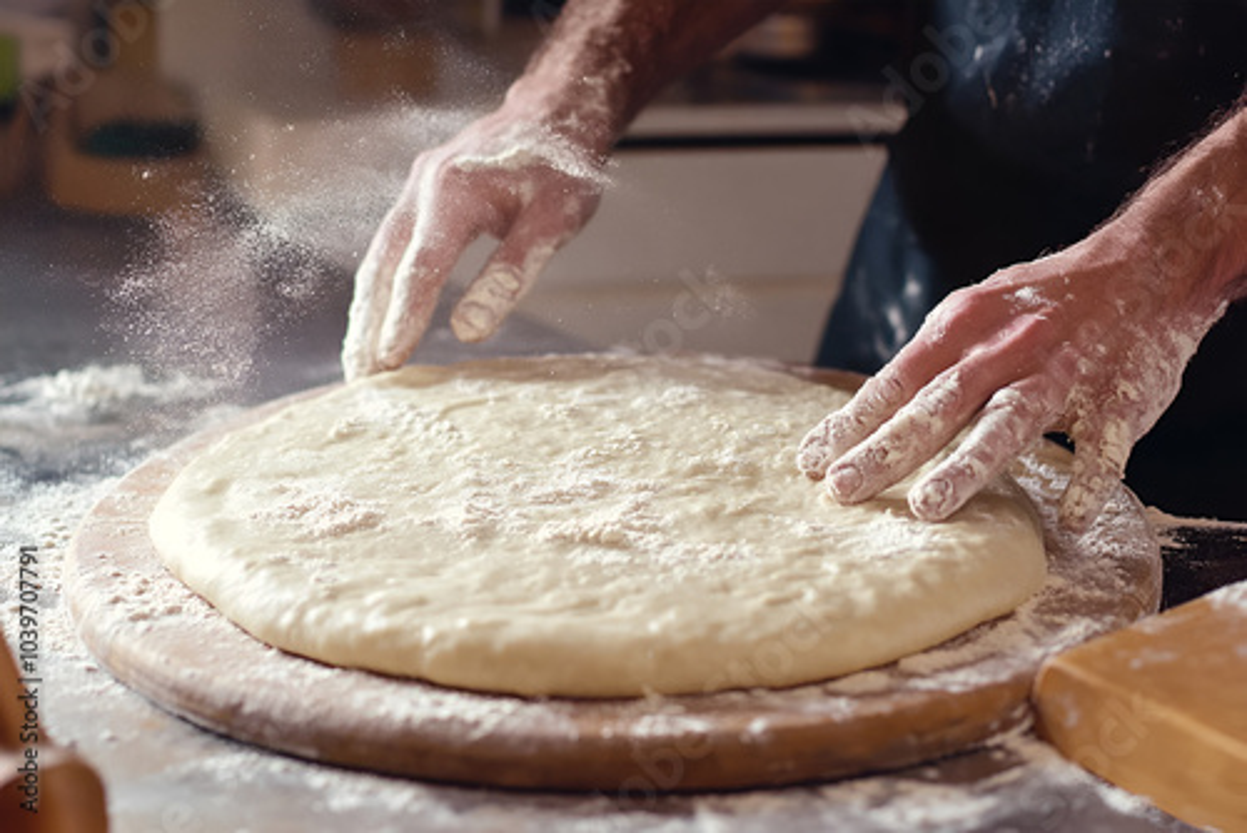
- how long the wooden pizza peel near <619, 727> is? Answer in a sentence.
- From one end to the other, the wooden pizza peel near <619, 727> is roughly 0.408 metres.
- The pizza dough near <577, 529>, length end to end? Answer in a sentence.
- Along its longest axis, the pizza dough near <577, 529> measures 0.380 metres.
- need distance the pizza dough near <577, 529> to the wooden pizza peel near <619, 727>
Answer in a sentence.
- Measured point to point, the pizza dough near <577, 529> and the wooden pizza peel near <619, 727> are 0.135 metres apart.
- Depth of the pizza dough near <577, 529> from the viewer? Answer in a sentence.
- From where the picture was taken, the pizza dough near <577, 529> is about 0.914 metres away.
